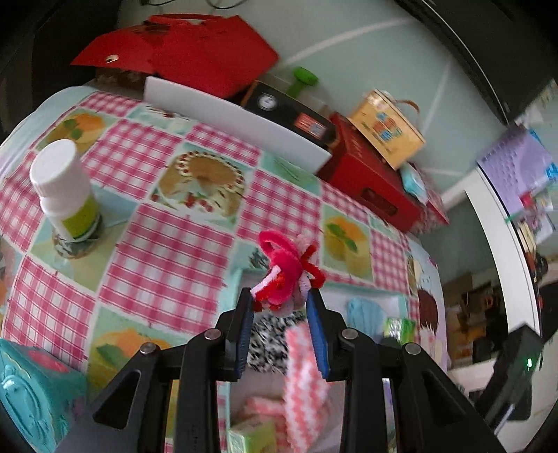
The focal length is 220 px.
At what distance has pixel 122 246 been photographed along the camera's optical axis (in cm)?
18.1

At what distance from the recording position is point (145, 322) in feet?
0.53

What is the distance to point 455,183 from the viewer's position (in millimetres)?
651

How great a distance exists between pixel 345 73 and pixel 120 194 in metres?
0.63

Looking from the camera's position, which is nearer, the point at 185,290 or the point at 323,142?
the point at 185,290

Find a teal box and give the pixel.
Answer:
[31,394]

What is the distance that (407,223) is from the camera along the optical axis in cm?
55.4

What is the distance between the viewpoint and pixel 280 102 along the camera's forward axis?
32.2 centimetres

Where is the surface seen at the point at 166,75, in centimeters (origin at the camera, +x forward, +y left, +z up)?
(27.3, 21.0, 31.1)

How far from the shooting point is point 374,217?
0.42 m

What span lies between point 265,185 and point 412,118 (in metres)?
0.60

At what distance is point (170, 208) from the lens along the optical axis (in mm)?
225

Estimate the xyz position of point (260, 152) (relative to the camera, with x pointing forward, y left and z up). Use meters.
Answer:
(0.333, 0.029, 0.144)

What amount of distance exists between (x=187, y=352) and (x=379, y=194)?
53.8 cm

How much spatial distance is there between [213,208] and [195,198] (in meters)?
0.03

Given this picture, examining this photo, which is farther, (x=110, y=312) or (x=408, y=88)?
(x=408, y=88)

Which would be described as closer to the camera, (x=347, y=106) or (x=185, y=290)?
(x=185, y=290)

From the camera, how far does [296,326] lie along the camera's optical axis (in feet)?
0.57

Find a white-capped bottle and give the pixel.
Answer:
[63, 188]
